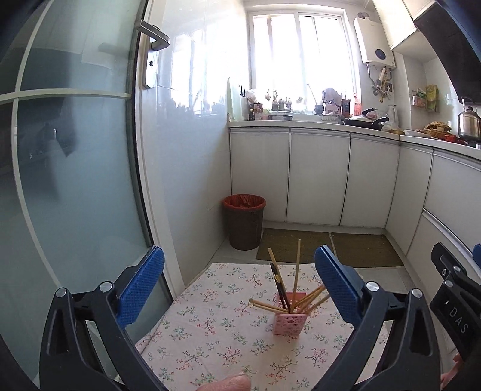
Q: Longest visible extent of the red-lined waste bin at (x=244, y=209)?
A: about 36.7 centimetres
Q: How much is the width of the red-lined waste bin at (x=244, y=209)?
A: about 21.0 centimetres
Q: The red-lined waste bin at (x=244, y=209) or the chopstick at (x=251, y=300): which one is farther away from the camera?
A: the red-lined waste bin
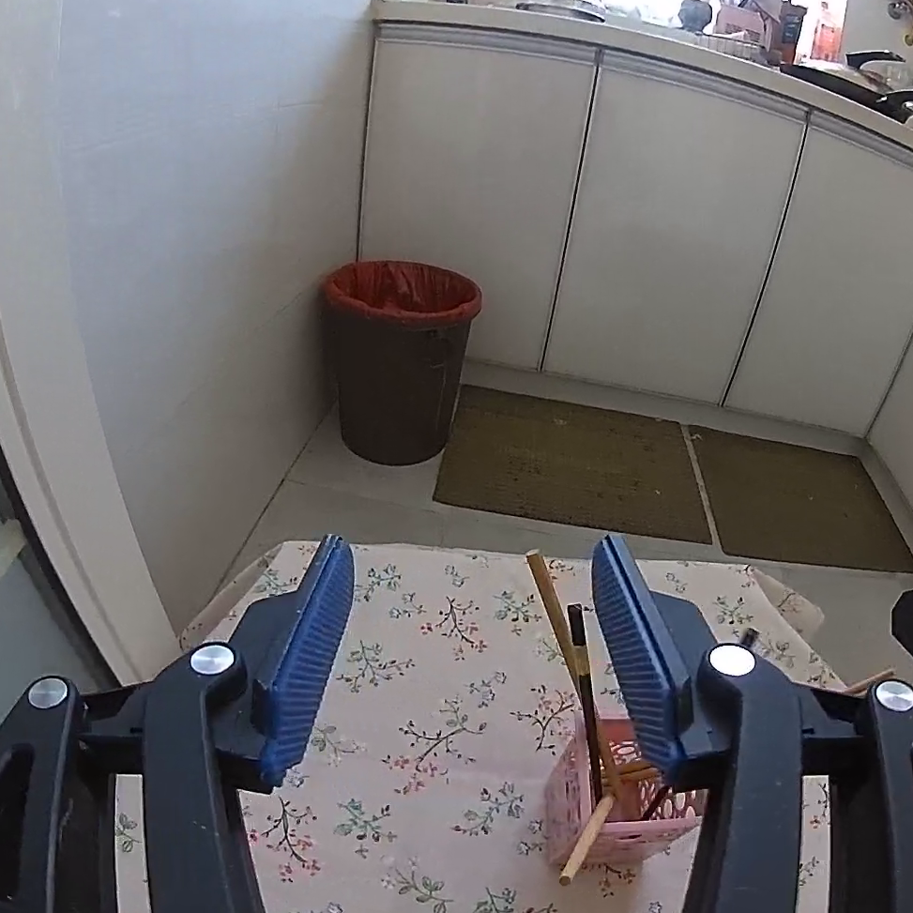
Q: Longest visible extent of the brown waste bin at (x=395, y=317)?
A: about 36.8 centimetres
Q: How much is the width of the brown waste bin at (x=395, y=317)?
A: about 21.6 centimetres
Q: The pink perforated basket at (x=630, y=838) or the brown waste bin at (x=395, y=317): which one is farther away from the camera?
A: the brown waste bin
